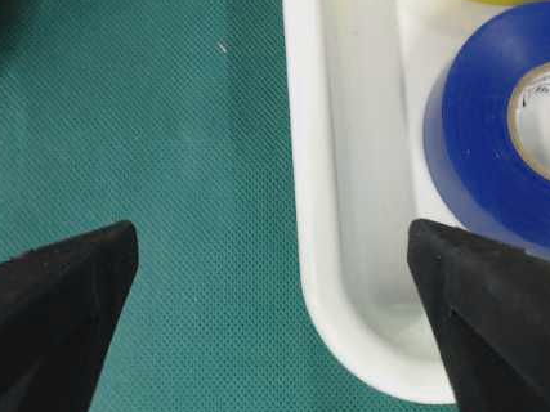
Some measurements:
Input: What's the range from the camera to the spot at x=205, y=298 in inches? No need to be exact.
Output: 9
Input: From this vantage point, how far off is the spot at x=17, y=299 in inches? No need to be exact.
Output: 4
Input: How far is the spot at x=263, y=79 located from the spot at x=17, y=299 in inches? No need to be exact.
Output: 6
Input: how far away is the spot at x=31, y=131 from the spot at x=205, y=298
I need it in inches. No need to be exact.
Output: 3
